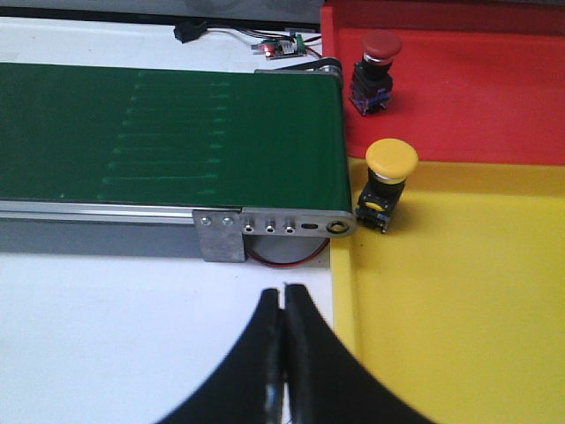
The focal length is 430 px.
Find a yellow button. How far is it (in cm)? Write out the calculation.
Pixel: (391, 158)
Edge pixels: (369, 147), (413, 169)
Span in the image = √((413 - 369)² + (169 - 147)²) = 49 px
Real span ≈ 3.6 cm
Distance = focal length · real span / span in the image = 430 · 3.6 / 49 = 31.6 cm
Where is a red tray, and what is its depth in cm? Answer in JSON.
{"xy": [478, 71], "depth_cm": 49.6}
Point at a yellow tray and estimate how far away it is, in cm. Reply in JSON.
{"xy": [450, 299], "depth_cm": 33.4}
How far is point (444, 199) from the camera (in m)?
0.39
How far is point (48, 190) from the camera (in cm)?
30.4
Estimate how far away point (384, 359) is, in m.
0.31
